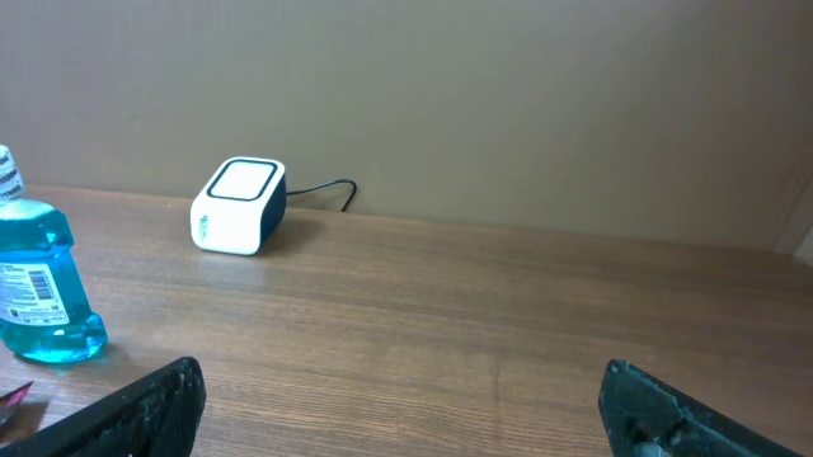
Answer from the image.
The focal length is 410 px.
Input: To switch this shot from landscape to portrait, suppose you rotate it a quarter turn to the right, clockwise. Would the white barcode scanner then sit above or below the blue mouthwash bottle at 52,329?
Output: below
Input: Trimming one side off the image so that the white barcode scanner stays in, which side goes, the left or right?
Output: right
Input: In the camera image, with column numbers increasing leftward, does the blue mouthwash bottle at 52,329 have a smaller or larger column number than the gripper?
Output: larger
